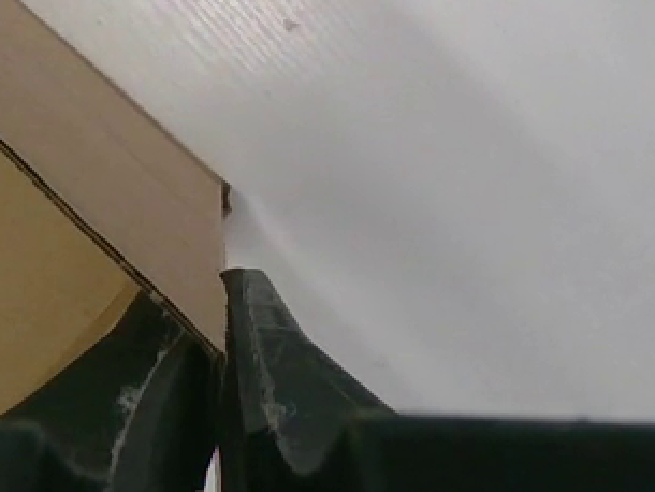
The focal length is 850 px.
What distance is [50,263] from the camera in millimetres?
275

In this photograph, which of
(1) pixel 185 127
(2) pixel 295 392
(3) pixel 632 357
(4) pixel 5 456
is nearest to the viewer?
(4) pixel 5 456

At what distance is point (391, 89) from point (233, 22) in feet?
0.183

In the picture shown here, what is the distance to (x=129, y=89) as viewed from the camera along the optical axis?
267 mm

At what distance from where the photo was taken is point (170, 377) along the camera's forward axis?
0.090 metres

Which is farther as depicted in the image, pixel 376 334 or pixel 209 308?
pixel 376 334

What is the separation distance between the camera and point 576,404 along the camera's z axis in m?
0.302

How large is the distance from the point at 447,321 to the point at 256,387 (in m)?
0.209

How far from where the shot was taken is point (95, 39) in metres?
0.263

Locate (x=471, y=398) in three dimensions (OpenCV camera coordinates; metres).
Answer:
(0.048, 0.051, 0.298)

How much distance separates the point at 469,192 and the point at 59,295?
14.1cm

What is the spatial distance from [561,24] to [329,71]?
76 millimetres

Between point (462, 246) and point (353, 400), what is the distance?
0.672 feet

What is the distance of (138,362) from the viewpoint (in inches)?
3.69

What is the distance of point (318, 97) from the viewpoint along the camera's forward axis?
0.274m

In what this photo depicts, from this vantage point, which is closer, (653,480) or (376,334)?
(653,480)

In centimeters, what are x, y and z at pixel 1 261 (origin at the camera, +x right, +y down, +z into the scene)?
(-10.9, 0.5, 27.3)

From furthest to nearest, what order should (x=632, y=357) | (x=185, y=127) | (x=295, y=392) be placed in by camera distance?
(x=632, y=357) > (x=185, y=127) > (x=295, y=392)

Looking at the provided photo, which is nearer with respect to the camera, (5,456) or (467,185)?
(5,456)

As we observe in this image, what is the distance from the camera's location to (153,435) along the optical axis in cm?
7.4

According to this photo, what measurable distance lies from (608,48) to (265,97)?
4.40 inches

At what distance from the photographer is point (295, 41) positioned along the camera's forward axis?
0.269 meters

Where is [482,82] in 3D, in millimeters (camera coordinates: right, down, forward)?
(49, -53, 278)
